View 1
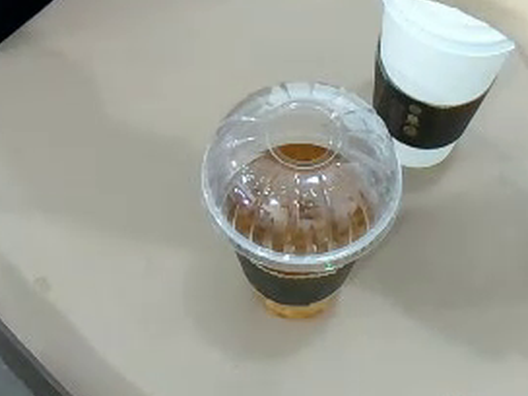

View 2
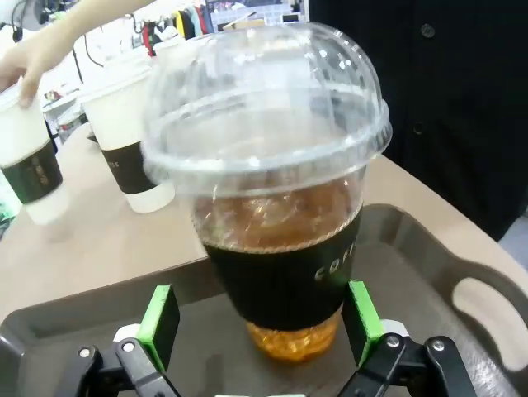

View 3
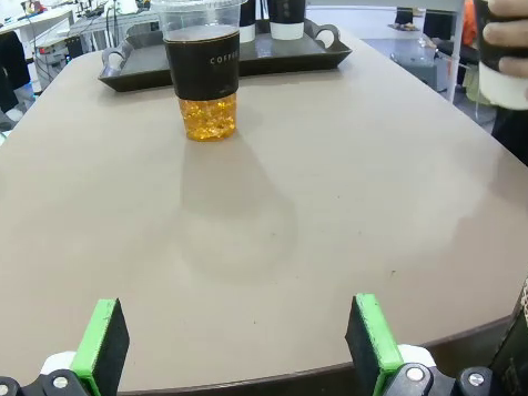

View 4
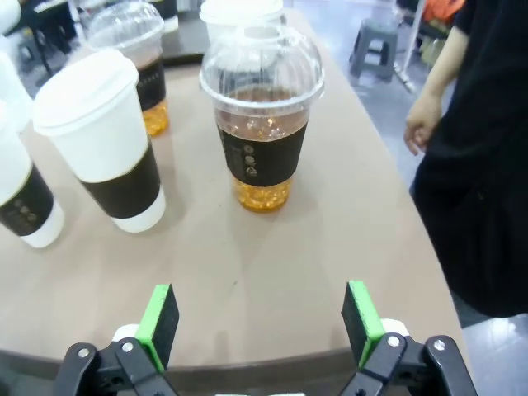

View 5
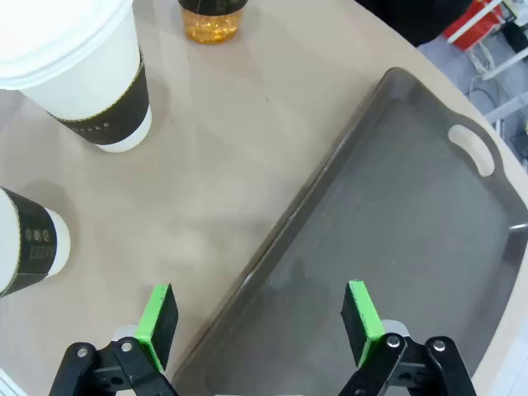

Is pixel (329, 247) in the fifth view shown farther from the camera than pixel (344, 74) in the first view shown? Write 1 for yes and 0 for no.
0
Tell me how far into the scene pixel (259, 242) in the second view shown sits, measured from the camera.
About 98mm.
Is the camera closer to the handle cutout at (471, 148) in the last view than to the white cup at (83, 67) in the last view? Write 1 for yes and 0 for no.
0
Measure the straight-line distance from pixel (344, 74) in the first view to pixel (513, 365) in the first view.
About 246mm.
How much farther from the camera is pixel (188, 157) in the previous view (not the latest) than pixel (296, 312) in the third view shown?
121mm.
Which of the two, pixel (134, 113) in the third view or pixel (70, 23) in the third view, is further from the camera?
Pixel (70, 23) in the third view.
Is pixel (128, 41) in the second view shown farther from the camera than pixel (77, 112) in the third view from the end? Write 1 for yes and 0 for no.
1
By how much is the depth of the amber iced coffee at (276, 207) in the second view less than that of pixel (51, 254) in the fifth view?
92mm.
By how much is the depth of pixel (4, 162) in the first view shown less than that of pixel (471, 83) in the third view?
2097mm.
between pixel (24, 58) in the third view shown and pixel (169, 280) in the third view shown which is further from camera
Pixel (24, 58) in the third view shown.
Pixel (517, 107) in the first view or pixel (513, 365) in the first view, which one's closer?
Pixel (513, 365) in the first view.
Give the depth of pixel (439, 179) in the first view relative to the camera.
About 488mm.
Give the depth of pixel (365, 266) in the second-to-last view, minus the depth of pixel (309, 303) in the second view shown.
149mm.
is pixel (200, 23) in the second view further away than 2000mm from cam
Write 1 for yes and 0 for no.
1
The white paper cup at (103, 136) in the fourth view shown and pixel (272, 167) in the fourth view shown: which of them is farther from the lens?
Pixel (272, 167) in the fourth view shown.
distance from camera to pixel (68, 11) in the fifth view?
About 83mm.
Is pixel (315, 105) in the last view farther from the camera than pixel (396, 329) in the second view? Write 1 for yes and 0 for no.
1
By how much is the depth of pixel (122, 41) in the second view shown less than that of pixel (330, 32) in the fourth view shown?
431mm.
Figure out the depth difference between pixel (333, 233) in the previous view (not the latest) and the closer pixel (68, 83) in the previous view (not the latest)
About 119mm.
